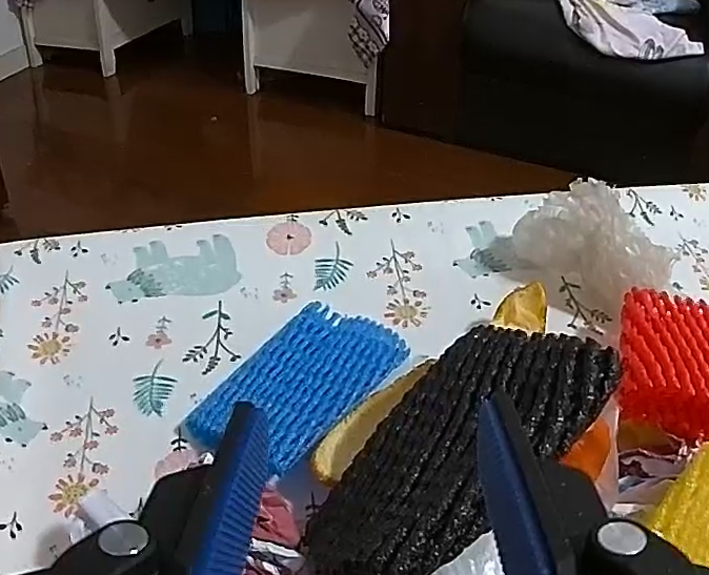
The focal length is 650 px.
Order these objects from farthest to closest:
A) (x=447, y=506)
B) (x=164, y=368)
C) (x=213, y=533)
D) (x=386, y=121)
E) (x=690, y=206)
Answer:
(x=386, y=121) > (x=690, y=206) > (x=164, y=368) > (x=447, y=506) > (x=213, y=533)

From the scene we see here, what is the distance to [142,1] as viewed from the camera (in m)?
1.869

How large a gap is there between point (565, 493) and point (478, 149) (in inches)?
57.02

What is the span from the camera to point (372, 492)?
0.187m

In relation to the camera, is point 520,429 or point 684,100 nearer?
point 520,429

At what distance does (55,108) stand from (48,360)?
1.669 meters

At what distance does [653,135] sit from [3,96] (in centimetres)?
183.7

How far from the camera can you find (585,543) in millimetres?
78

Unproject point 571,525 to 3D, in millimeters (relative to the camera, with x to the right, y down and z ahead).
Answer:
(30, 33, 82)

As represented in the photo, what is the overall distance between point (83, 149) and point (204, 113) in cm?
33.7

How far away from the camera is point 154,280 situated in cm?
31.8

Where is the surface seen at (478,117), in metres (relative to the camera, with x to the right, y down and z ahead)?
(0.280, -0.385, 1.414)

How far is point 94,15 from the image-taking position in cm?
174.4

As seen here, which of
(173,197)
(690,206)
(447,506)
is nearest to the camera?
(447,506)

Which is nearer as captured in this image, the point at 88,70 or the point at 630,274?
the point at 630,274

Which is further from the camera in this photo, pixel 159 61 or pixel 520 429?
pixel 159 61

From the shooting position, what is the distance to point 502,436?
10.6 centimetres

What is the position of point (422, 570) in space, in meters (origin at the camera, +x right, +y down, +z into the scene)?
(0.016, 0.071, 0.150)

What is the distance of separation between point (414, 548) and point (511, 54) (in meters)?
1.276

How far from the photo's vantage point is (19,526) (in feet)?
0.691

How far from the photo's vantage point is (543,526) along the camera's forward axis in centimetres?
8.1

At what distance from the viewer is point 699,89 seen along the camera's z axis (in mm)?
1113

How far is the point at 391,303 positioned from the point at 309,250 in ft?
0.178
